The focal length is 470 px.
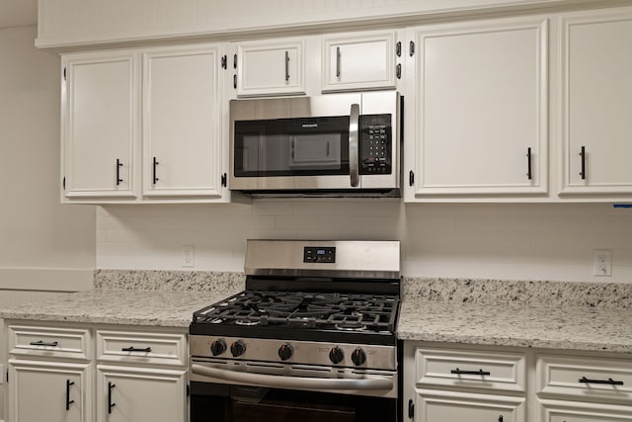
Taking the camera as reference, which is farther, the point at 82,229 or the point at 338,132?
the point at 82,229

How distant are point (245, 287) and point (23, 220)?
5.01 ft

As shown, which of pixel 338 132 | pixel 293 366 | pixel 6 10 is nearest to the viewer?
pixel 293 366

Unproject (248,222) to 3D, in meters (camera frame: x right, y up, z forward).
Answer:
(-0.37, -0.06, 2.52)

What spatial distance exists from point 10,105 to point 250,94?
1.73 meters

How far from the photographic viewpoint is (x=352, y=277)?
7.48ft

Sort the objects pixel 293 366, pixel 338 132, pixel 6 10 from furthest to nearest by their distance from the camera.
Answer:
pixel 6 10, pixel 338 132, pixel 293 366

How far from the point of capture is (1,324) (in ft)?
8.98

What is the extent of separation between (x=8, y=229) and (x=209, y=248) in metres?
1.37

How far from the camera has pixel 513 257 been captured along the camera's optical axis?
2229mm

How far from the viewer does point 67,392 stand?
6.57 ft

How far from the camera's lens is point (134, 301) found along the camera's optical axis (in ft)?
7.45

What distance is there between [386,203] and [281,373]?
1021mm

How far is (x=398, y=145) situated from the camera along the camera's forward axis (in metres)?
2.01

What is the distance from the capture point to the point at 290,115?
2.12 m

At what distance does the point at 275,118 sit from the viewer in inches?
84.1

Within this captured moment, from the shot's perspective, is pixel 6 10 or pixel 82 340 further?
pixel 6 10

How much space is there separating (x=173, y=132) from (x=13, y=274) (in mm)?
1504

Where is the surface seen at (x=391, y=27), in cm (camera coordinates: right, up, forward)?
(34, 82, 207)

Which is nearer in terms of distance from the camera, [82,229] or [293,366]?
[293,366]

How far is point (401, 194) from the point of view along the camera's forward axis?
218 cm

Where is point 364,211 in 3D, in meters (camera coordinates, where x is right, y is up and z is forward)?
(0.25, -0.01, 2.38)

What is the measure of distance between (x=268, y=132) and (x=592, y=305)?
5.51 feet
